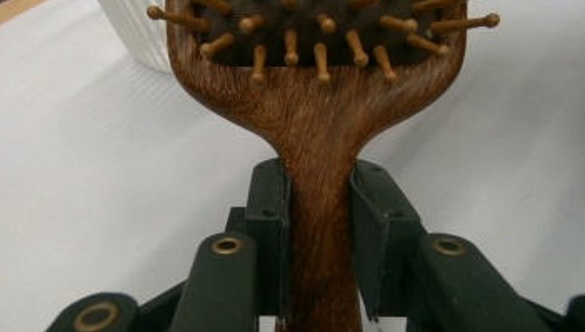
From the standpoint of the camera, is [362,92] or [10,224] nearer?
[362,92]

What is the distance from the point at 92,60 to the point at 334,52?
253 mm

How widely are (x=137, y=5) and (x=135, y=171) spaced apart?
96mm

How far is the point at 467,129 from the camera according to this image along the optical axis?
20.2cm

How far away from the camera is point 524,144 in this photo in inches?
7.58

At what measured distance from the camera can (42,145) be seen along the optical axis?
0.222 metres

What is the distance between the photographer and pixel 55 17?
31.2cm

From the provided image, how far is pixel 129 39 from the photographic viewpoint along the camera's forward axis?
9.28 inches

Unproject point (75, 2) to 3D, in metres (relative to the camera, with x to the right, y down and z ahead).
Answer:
(-0.201, -0.152, 0.325)

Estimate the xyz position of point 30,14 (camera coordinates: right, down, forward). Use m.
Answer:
(-0.241, -0.140, 0.320)

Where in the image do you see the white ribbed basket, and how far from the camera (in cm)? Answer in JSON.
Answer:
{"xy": [127, 10], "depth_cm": 21.2}

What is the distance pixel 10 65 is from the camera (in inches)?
10.86

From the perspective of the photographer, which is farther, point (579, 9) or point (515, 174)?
point (579, 9)

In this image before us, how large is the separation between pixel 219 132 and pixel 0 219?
12.9 cm

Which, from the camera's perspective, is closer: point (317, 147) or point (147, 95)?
point (317, 147)

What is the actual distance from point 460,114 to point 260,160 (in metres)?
0.117

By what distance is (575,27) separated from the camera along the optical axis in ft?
0.798

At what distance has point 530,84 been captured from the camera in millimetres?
218
